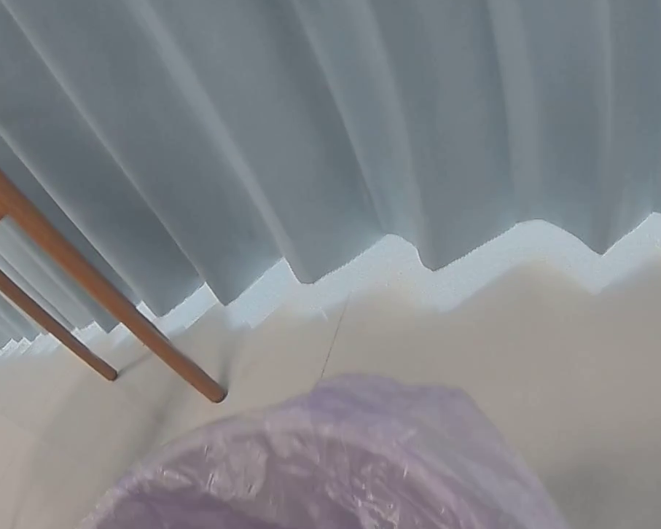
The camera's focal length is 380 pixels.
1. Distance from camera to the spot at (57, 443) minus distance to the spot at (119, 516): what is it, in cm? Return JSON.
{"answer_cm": 47.2}
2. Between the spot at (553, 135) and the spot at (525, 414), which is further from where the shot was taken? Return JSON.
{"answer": "spot at (553, 135)"}
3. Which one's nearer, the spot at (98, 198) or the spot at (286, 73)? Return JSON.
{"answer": "spot at (286, 73)"}
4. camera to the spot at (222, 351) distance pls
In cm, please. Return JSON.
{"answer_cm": 61.7}
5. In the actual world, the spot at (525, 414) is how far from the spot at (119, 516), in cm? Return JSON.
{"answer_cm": 36.5}
